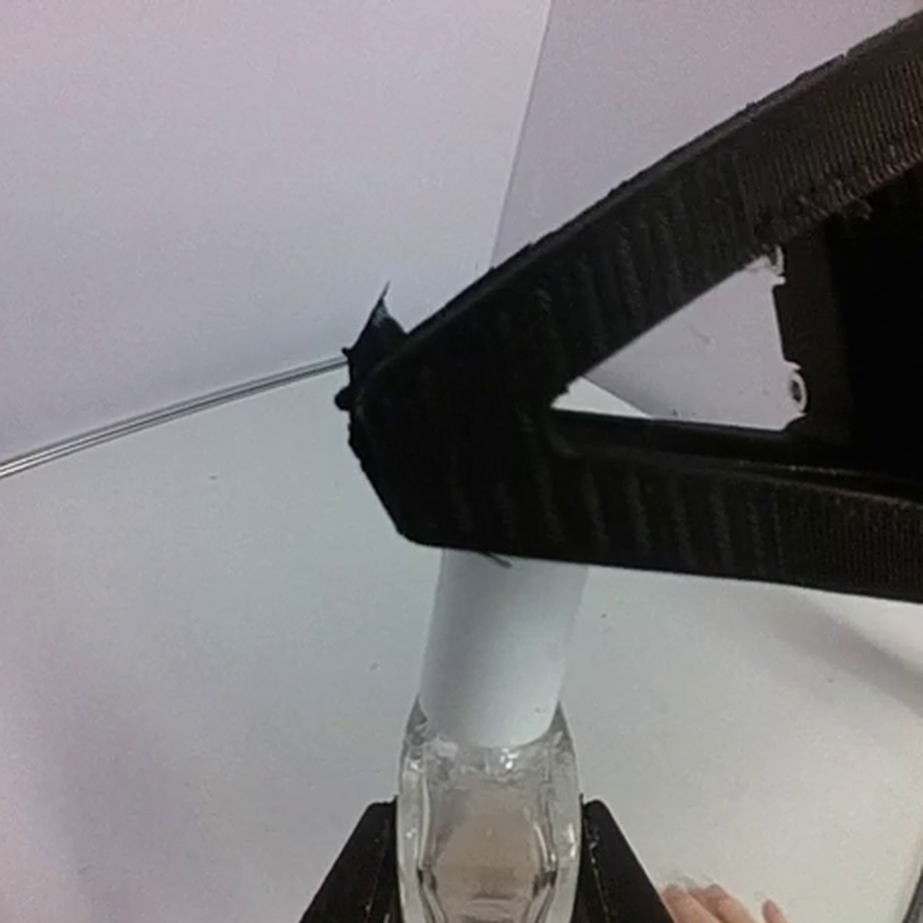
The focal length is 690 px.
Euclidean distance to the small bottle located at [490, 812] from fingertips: 24 mm.
